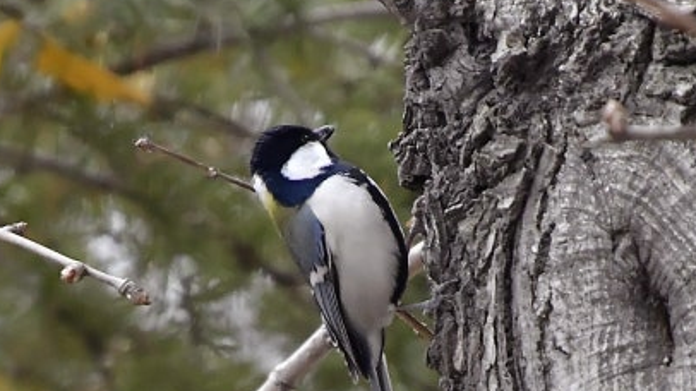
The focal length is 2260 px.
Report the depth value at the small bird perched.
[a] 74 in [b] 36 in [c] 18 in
b
